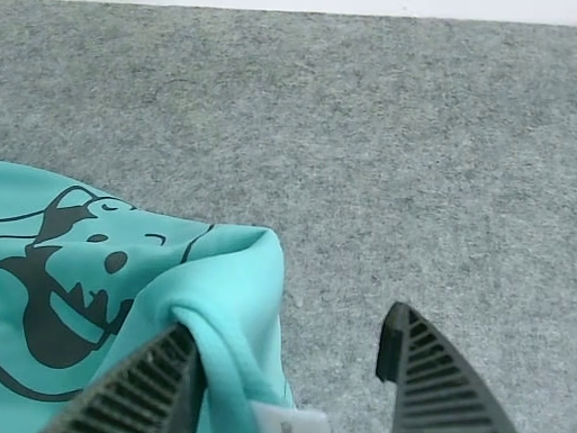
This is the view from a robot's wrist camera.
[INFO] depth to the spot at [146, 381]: 96 millimetres
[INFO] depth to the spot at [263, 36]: 361 millimetres
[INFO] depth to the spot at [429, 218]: 292 millimetres
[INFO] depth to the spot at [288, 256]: 277 millimetres
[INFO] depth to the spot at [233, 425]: 115 millimetres
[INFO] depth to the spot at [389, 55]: 356 millimetres
